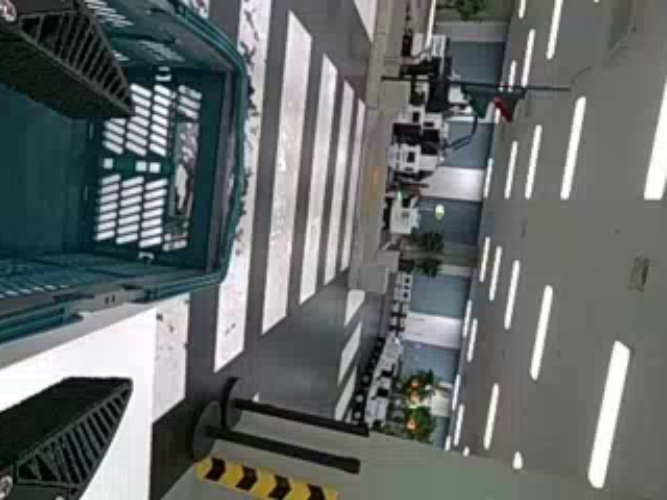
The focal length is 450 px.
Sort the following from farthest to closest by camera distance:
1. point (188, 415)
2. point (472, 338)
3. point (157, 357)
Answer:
point (472, 338) → point (188, 415) → point (157, 357)

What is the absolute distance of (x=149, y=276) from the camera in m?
0.336

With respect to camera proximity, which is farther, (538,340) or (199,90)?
(538,340)

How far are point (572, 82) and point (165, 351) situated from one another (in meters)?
6.486

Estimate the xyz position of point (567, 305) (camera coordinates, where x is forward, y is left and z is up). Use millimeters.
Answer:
(5300, -2646, -627)

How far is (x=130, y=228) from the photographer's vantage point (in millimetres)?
425

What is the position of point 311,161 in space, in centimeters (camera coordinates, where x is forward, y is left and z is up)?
(388.9, 19.6, 76.4)

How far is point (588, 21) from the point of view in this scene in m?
5.971

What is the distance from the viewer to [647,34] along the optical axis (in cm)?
419.8

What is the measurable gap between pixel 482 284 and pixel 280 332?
971.2cm

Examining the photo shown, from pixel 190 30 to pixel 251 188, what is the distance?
245.0 cm

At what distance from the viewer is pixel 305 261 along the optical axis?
4.142 meters

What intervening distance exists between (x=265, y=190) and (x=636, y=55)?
3.835 m

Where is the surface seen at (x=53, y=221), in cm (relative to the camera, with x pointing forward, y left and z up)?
(39.4, 25.6, 2.6)

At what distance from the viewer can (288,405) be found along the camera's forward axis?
434.2 cm

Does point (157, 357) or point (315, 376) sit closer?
point (157, 357)

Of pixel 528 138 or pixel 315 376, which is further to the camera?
pixel 528 138

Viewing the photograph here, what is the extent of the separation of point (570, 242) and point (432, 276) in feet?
30.857

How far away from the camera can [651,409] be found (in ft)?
10.581

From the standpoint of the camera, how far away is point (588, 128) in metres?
5.476

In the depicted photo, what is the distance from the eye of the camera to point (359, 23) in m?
5.071

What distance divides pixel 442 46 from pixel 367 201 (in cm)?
389.4

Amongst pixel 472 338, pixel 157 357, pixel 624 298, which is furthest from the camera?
pixel 472 338
